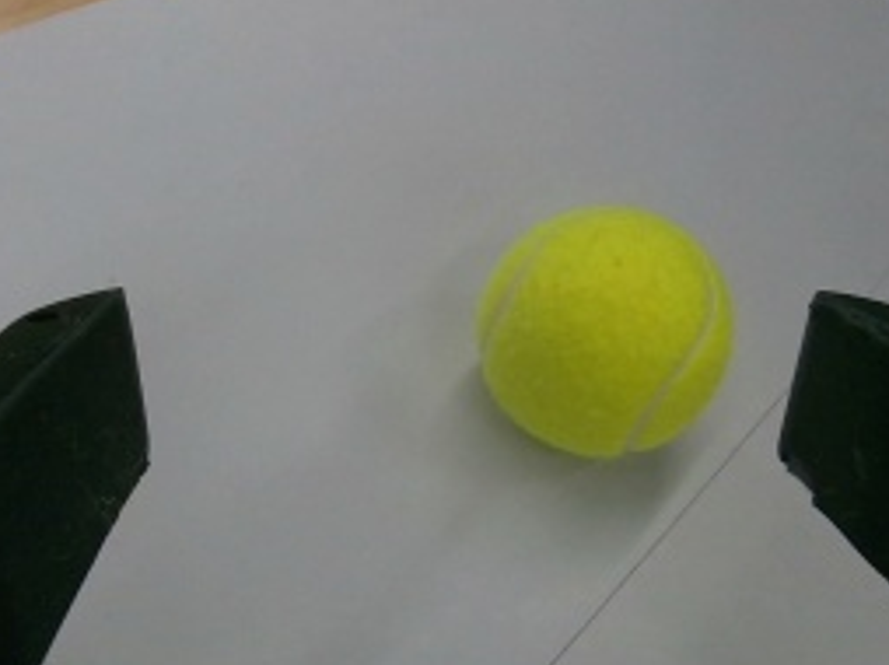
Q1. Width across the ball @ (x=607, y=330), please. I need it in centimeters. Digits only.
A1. 6.3

